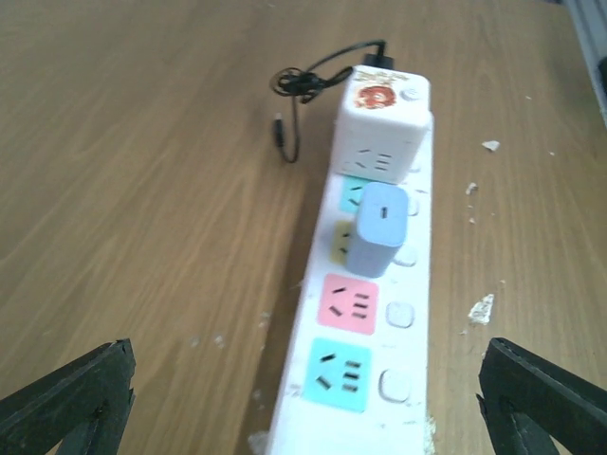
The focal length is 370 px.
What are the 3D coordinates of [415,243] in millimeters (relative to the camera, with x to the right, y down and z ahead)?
(77, 8, 250)

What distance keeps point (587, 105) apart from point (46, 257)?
0.53m

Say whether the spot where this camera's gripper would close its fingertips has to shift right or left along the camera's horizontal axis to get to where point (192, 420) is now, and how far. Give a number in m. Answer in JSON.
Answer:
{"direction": "left", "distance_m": 0.063}

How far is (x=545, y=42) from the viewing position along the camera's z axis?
1.535 ft

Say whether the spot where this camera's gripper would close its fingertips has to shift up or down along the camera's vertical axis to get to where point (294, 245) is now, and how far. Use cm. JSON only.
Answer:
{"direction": "up", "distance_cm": 2.3}

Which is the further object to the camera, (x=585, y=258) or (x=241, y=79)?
(x=241, y=79)

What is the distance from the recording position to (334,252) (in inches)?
9.50

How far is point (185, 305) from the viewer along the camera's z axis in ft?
0.81

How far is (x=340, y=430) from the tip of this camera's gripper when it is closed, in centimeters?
11.2

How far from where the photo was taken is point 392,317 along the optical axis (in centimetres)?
22.0

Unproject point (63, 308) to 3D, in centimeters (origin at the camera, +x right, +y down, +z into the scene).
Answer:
(-15.5, 5.0, 24.0)

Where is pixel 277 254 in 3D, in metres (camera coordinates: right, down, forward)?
(-0.018, 0.017, 0.273)

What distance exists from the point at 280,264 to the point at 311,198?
6.6 cm

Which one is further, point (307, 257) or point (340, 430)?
point (307, 257)

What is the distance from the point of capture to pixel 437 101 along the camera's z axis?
1.259ft

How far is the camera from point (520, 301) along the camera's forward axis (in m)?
0.27

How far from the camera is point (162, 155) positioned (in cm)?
31.7

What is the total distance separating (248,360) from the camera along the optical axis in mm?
231

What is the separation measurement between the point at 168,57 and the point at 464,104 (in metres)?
0.32

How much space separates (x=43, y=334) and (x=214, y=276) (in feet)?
0.36

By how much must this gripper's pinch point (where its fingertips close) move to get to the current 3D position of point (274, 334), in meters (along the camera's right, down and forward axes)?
(-0.019, 0.032, 0.145)

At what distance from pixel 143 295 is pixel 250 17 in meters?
0.36

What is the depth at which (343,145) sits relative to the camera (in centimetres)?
25.0

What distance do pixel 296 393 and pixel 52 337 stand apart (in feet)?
0.52

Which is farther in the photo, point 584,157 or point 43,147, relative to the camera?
point 584,157

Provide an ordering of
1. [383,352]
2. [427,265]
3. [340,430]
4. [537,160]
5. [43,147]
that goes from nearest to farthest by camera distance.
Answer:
[340,430]
[383,352]
[427,265]
[43,147]
[537,160]

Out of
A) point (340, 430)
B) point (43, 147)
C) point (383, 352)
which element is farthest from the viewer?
point (43, 147)
